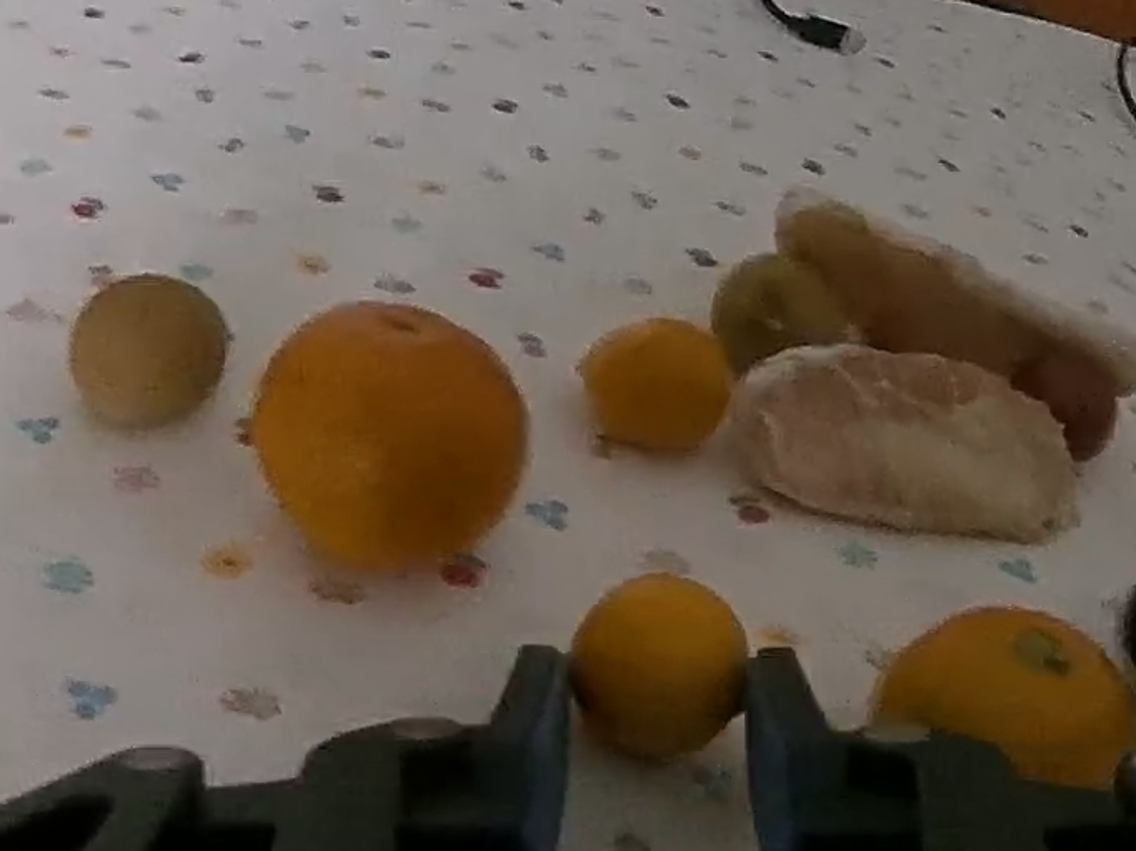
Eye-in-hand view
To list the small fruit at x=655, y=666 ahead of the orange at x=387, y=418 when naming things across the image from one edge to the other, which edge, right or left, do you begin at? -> right
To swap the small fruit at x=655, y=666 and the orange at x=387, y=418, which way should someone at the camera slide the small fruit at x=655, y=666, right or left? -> left
